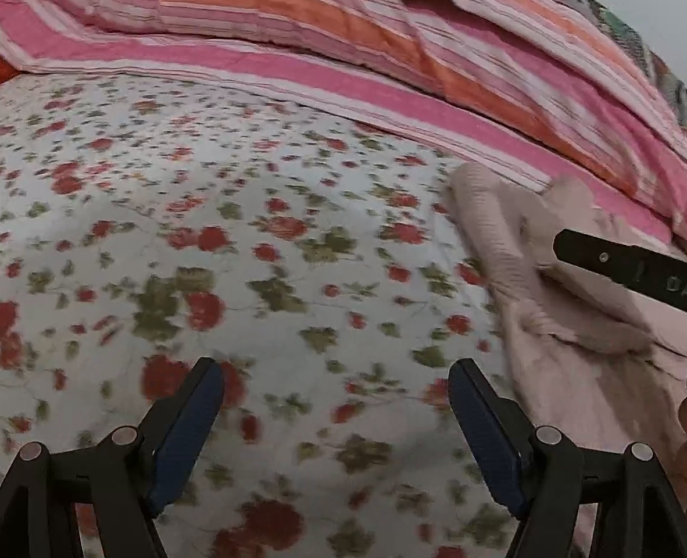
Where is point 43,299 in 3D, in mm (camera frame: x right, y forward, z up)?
(-135, 120, -10)

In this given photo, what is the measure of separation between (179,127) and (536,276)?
0.904 ft

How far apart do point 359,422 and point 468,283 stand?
0.368ft

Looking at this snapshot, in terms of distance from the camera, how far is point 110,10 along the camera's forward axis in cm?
31.1

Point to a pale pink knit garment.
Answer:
(563, 331)

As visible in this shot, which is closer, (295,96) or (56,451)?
(56,451)

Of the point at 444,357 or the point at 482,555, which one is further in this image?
the point at 444,357

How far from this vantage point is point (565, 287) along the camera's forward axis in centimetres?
19.7

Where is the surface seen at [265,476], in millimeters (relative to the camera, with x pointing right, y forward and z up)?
(-26, 109, -68)

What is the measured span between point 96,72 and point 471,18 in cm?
43.7

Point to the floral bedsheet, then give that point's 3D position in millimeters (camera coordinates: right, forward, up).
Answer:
(168, 244), at (-87, 162, 17)

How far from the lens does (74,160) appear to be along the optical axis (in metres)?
0.18

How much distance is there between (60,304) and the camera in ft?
0.40

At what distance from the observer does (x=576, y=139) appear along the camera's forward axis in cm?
36.3

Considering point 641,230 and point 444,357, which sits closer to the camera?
point 444,357

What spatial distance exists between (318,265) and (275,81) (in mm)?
255

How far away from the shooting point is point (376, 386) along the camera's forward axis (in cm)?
14.3

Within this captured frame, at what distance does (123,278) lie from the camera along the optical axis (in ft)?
0.47

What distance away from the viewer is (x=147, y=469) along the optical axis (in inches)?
2.43
